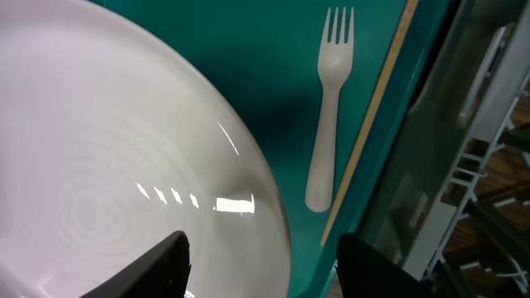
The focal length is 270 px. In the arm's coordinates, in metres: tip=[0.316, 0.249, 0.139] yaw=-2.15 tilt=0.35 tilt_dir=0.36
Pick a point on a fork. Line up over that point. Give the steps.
Fork: pixel (335, 55)
Where the gripper would land: (310, 154)
Gap right in the picture ≈ 0.017 m
Gap up in the picture ≈ 0.079 m
Picture right, in the arm's axes = (cos(yaw), sin(yaw)) = (cos(-2.15), sin(-2.15)) = (-0.547, -0.837)
Picture up, in the arm's axes = (-sin(yaw), cos(yaw)) = (0.837, -0.547)
Move = gap right * picture right + gap up * picture up = 0.017 * (-0.547, -0.837) + 0.079 * (0.837, -0.547) = (0.057, -0.057) m
New position = tip + move = (0.316, 0.249) + (0.057, -0.057) = (0.373, 0.192) m
Length of the move = sqrt(0.057^2 + (-0.057)^2) = 0.081 m
Lined up to begin with (within 0.02 m)? 0.081 >= 0.02, so no
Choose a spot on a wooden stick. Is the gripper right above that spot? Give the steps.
Wooden stick: pixel (402, 28)
Where the gripper would land: (310, 154)
Gap right in the picture ≈ 0.060 m
Gap up in the picture ≈ 0.096 m
Picture right, in the arm's axes = (cos(yaw), sin(yaw)) = (cos(-2.15), sin(-2.15)) = (-0.547, -0.837)
Picture up, in the arm's axes = (-sin(yaw), cos(yaw)) = (0.837, -0.547)
Move = gap right * picture right + gap up * picture up = 0.060 * (-0.547, -0.837) + 0.096 * (0.837, -0.547) = (0.048, -0.103) m
New position = tip + move = (0.316, 0.249) + (0.048, -0.103) = (0.364, 0.146) m
Length of the move = sqrt(0.048^2 + (-0.103)^2) = 0.114 m
Lined up (within 0.02 m)? 0.114 >= 0.02, so no
